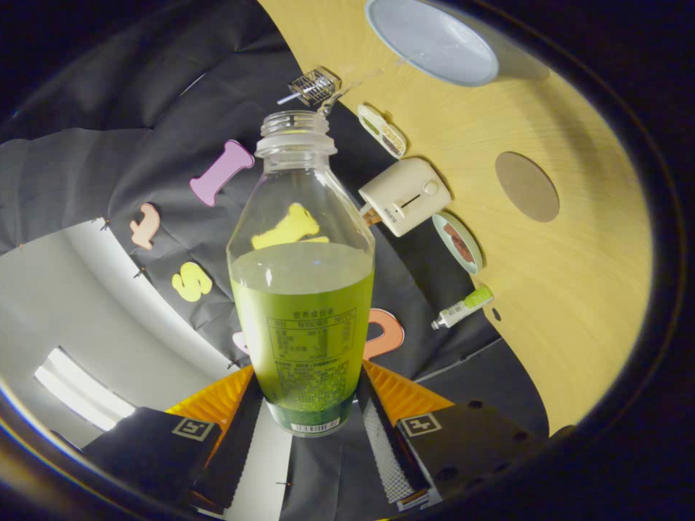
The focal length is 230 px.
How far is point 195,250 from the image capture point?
0.840 metres

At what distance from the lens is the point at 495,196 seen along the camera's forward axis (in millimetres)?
354

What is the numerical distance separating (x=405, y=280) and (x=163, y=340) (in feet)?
4.603

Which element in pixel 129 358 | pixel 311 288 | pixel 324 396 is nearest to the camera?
pixel 311 288

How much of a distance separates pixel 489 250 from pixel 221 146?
0.947 meters

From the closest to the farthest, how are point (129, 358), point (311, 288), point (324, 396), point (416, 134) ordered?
point (311, 288)
point (324, 396)
point (416, 134)
point (129, 358)

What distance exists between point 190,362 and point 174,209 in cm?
108.1

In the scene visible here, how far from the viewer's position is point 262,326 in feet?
0.267

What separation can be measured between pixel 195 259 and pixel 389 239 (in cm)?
80.1

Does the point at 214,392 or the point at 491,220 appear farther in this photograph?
the point at 491,220

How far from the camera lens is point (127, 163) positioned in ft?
1.915

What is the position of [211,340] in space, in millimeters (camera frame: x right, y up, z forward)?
(-716, -501, 1032)

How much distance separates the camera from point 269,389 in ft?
0.319

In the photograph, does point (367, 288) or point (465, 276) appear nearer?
point (367, 288)

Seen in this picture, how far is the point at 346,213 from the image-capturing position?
0.285 feet

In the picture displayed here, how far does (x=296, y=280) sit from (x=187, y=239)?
0.996 meters

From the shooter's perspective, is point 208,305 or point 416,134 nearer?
point 416,134

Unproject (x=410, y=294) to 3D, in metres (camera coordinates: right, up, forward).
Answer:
(0.250, -0.150, 0.878)

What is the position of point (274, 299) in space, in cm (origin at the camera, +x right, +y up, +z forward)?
(-2.5, -1.6, 7.6)

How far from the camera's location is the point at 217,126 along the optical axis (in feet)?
2.029

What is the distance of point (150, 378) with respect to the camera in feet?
2.430

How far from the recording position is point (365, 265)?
89mm

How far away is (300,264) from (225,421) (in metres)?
0.081
